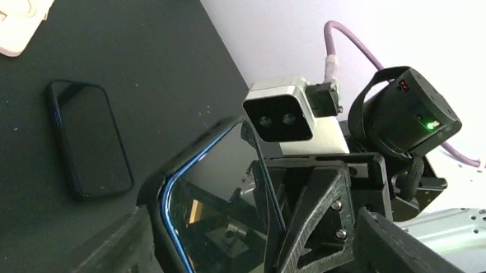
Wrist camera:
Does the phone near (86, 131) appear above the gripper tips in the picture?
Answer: Yes.
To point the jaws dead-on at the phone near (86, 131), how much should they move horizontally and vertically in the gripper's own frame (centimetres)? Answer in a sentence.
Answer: To line the gripper up with the phone near (86, 131) in its own frame, it should move 19.5 cm left and 10.5 cm down.
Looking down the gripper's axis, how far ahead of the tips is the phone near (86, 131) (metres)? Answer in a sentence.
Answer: For the fingertips to be even with the phone near (86, 131), the arm must advance 0.256 m.
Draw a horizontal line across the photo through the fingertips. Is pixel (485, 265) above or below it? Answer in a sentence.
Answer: In the photo, pixel (485, 265) is below the fingertips.
